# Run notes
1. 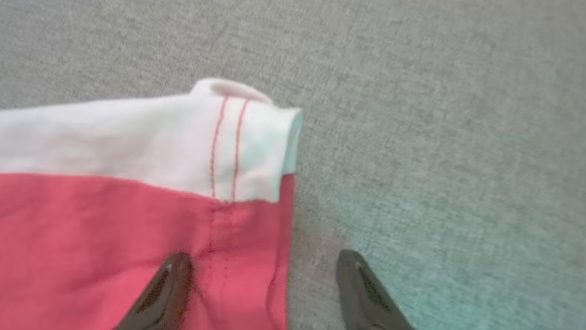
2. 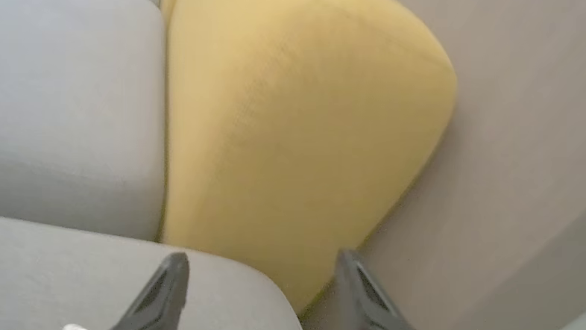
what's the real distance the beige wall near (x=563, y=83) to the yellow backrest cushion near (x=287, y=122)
Approximately 31.0 cm.
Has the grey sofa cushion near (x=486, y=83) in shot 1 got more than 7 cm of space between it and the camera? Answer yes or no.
Yes.
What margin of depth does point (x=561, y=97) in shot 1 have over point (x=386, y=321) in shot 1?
Approximately 4.0 cm.
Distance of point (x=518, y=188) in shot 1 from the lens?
Approximately 10.3 cm.
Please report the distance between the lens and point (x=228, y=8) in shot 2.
Approximately 58.6 cm.
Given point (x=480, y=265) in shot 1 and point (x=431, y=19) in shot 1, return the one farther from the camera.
Point (x=431, y=19) in shot 1.
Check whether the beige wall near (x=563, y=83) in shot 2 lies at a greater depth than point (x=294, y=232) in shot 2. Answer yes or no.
No.
